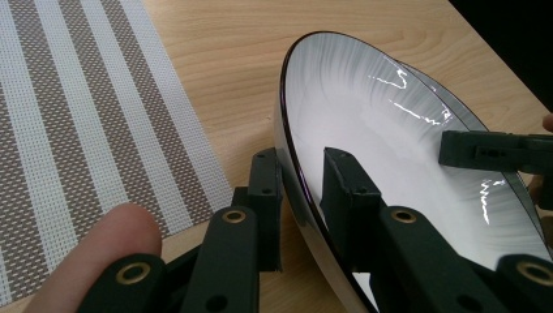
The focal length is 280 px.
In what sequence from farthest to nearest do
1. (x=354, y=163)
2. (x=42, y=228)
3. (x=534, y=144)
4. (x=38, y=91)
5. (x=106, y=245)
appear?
(x=534, y=144) > (x=38, y=91) > (x=42, y=228) > (x=354, y=163) > (x=106, y=245)

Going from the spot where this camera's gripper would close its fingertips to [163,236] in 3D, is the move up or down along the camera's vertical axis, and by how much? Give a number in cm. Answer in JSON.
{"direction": "down", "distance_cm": 3.0}

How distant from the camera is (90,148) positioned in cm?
13.6

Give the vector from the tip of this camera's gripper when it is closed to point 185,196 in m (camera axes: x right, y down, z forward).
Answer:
(-0.056, 0.013, 0.030)

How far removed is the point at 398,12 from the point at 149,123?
34.2 cm

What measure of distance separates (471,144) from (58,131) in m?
0.233

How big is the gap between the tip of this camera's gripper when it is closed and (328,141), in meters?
0.060

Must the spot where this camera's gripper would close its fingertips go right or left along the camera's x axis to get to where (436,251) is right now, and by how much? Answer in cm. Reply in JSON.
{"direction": "right", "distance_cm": 2.3}

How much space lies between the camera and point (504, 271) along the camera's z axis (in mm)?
55

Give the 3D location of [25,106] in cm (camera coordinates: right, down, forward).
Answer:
(-12.0, -2.4, 13.4)

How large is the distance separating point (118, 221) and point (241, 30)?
0.192 meters

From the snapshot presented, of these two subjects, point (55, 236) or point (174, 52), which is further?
point (174, 52)

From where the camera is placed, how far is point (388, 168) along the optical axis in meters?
0.186

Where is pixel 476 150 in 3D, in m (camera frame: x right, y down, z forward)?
(0.126, -0.004, 0.177)

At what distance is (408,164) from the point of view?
19.5 cm

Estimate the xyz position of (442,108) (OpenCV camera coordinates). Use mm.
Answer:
(122, -35, 206)

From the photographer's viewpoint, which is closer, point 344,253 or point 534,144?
point 344,253

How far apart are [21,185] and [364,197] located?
0.453 feet

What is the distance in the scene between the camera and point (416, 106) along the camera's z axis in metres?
0.207

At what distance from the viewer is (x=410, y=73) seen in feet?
0.681

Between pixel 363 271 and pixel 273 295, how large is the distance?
0.075 meters

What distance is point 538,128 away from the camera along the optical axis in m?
0.355

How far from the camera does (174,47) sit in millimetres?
186

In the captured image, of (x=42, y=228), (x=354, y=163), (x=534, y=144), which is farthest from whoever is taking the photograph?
(x=534, y=144)

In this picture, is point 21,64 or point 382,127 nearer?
point 21,64

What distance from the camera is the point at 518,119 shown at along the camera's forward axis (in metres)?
0.347

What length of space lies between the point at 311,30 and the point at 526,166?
0.628 ft
